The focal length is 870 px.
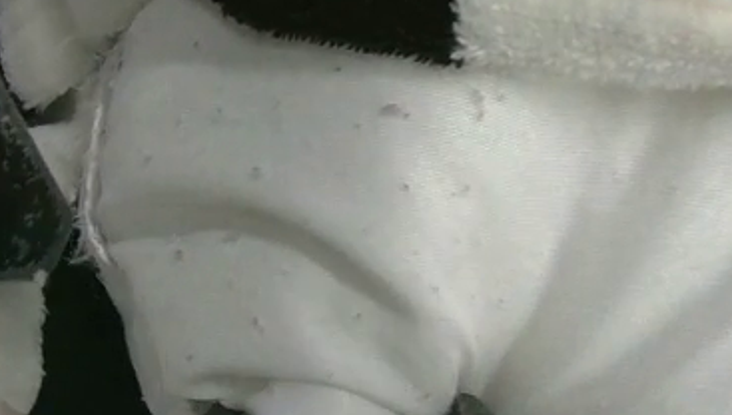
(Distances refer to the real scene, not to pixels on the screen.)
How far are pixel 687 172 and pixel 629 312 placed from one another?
0.025m

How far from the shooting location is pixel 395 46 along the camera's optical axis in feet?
0.417

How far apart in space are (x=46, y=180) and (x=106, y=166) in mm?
16

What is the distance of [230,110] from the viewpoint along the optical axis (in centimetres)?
13.2

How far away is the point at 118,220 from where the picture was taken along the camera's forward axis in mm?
137

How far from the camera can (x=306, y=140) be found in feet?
0.417

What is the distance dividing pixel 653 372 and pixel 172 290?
8.0 cm

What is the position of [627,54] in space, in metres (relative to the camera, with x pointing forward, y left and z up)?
(0.132, -0.039, 0.022)

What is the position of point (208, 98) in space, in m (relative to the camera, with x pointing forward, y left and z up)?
(0.134, 0.024, 0.016)

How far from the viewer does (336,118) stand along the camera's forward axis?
12.8 centimetres

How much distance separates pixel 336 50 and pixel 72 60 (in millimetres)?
53

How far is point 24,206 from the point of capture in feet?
0.407

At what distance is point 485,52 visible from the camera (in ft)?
0.419

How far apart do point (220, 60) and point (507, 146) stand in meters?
0.046

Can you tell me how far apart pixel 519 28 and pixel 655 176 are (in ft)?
0.116

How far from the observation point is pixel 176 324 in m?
0.128

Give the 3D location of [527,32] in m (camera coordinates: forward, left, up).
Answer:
(0.128, -0.023, 0.025)

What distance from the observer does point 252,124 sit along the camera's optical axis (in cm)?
13.0
